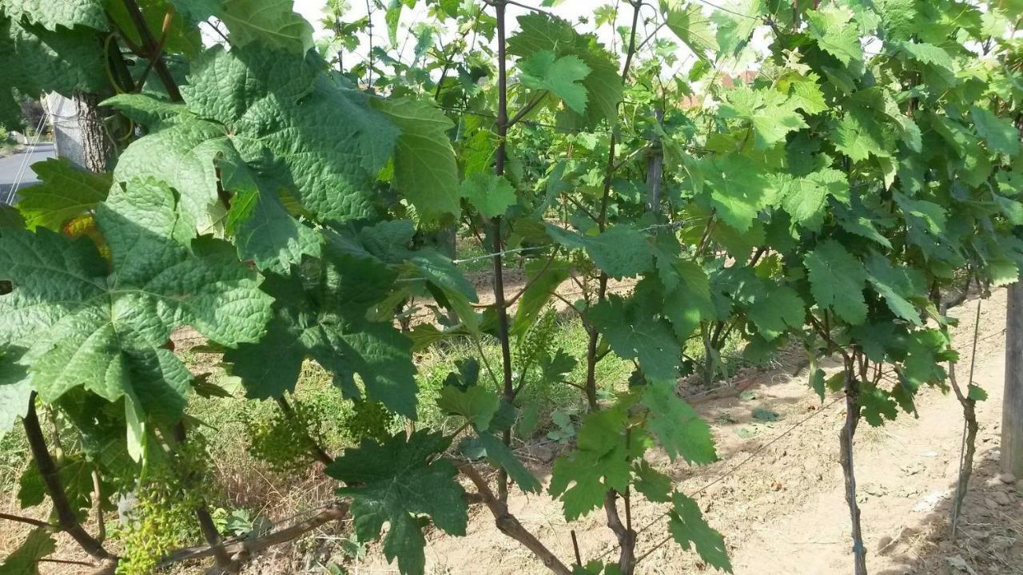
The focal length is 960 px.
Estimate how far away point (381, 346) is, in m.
0.68
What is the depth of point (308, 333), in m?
0.68
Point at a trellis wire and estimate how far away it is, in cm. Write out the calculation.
Position in the image: (720, 480)
Opposite edges: (599, 560), (843, 396)
Apparent size = √((843 - 599)² + (560 - 396)²) = 294 px
True size ≈ 53.5 cm
Depth = focal length × true size / apparent size = 960 × 53.5 / 294 = 174.7 cm
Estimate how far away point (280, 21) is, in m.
0.63
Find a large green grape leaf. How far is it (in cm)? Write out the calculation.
Position in the image: (296, 126)
Opposite edges: (200, 58), (373, 181)
Apparent size = √((373 - 200)² + (181 - 58)²) = 212 px
True size ≈ 13.8 cm
Depth = focal length × true size / apparent size = 960 × 13.8 / 212 = 62.5 cm
